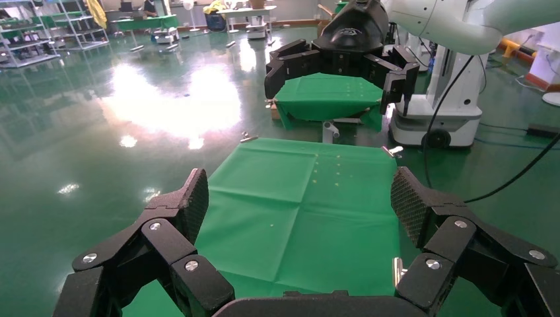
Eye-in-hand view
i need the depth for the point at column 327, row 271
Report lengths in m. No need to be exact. about 0.65 m
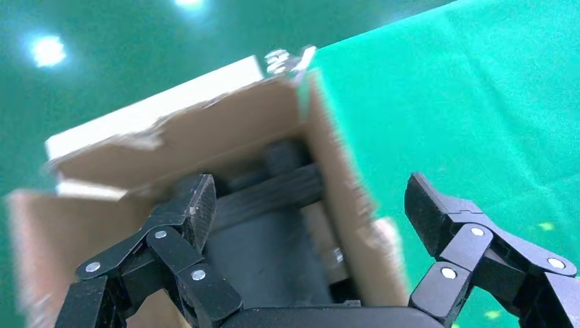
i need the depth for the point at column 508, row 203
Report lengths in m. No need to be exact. about 0.44 m
